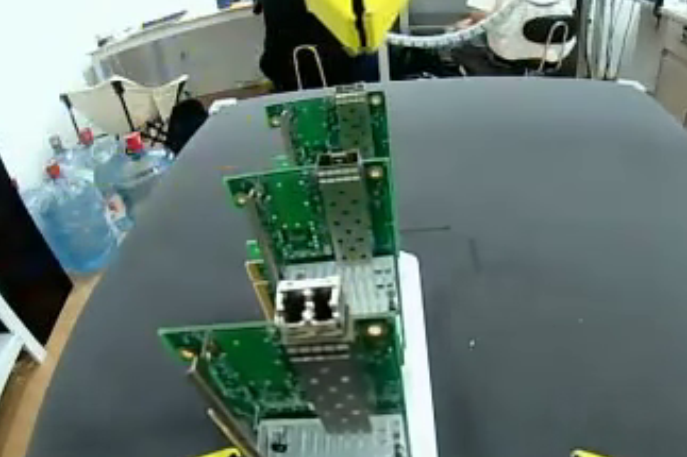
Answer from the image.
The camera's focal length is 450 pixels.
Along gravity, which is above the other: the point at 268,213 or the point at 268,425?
the point at 268,213
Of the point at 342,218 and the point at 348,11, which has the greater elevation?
the point at 348,11
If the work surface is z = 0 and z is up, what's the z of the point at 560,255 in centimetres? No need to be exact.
0 centimetres
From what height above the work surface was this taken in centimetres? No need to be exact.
23 centimetres
